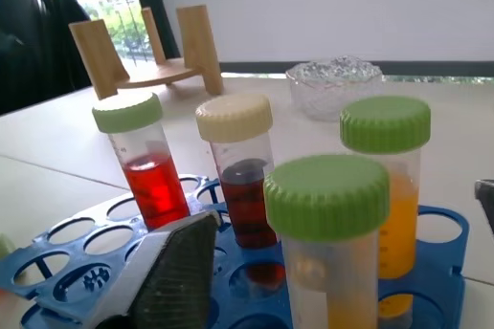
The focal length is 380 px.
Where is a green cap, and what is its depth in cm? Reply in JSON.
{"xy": [325, 198], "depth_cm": 9.1}
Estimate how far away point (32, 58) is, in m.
0.917
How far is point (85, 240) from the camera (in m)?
0.231
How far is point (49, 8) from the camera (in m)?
0.917
